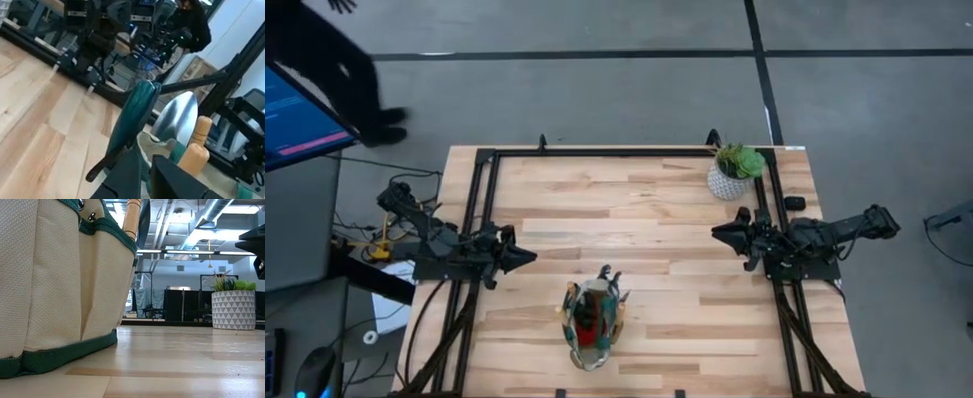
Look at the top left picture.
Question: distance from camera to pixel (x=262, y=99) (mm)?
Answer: Roughly 2728 mm.

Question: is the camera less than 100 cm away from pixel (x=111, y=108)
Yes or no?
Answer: yes

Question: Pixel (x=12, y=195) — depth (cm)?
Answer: 30.6 cm.

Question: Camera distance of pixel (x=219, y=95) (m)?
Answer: That's 0.787 m.

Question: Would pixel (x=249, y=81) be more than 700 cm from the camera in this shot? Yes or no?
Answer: no

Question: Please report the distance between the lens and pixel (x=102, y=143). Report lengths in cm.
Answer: It's roughly 54.4 cm from the lens.

